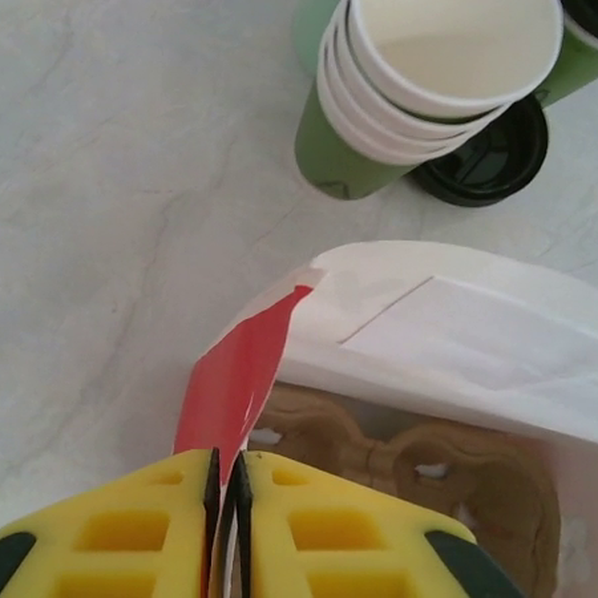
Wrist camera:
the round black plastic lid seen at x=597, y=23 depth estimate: 27.4 cm.
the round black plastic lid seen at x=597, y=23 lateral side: Right.
